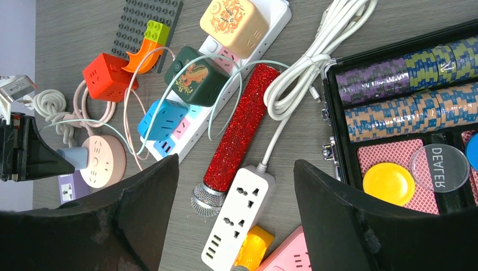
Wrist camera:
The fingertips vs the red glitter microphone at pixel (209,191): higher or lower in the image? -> higher
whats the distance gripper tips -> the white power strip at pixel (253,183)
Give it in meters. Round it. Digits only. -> 0.19
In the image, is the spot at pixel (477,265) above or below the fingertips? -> below
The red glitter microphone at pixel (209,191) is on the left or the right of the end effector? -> left
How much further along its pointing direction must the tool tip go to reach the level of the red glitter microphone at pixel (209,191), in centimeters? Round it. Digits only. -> 8
